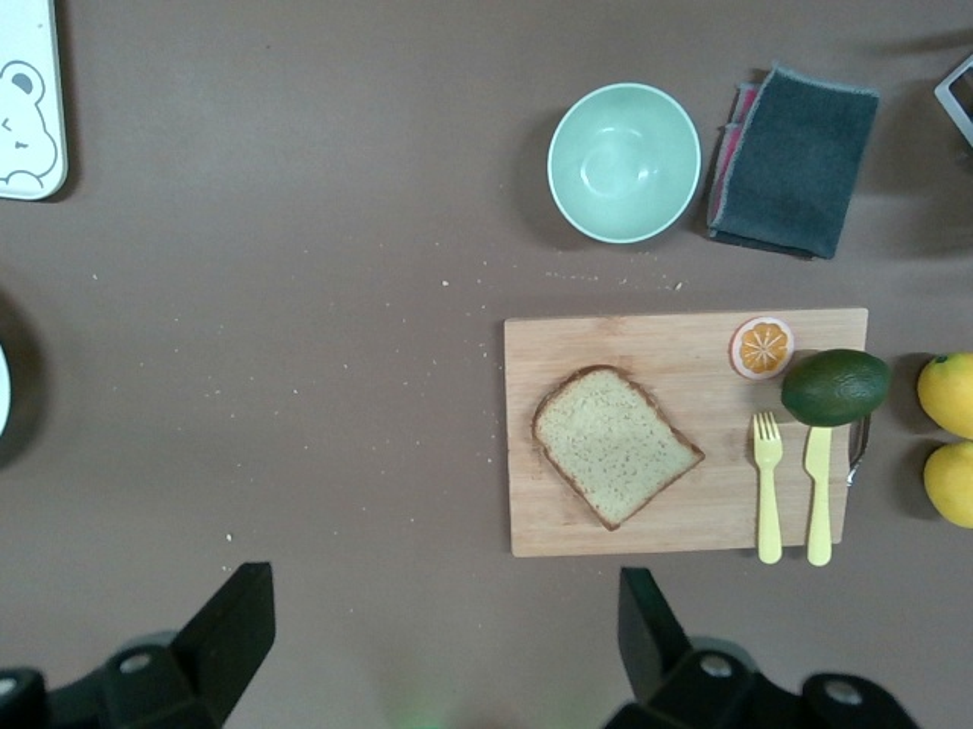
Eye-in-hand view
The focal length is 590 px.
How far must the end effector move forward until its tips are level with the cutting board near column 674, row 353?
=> Estimated 37.7 cm.
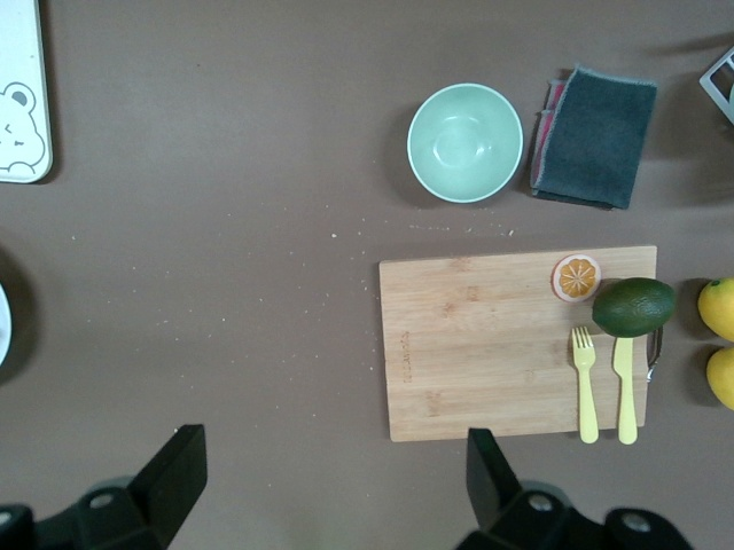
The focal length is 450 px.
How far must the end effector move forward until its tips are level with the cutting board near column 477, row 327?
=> Estimated 37.3 cm.
